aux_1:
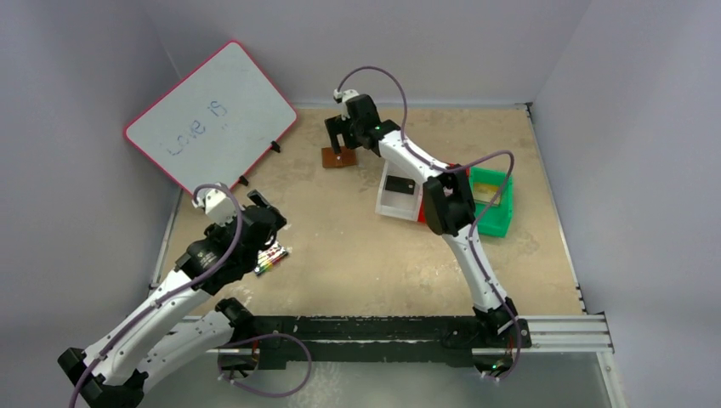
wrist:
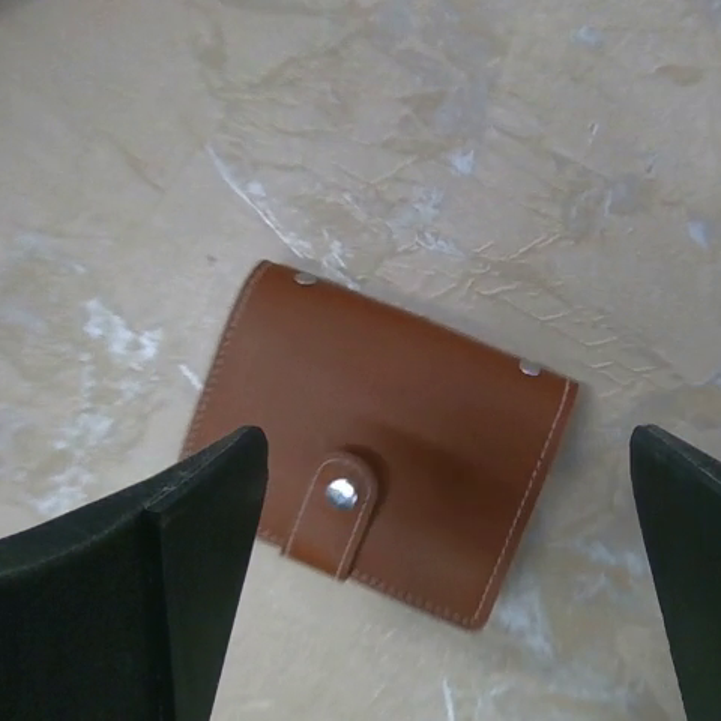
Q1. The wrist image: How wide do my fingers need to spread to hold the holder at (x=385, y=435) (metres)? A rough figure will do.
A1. The real-world width of the holder at (x=385, y=435) is close to 0.10 m.

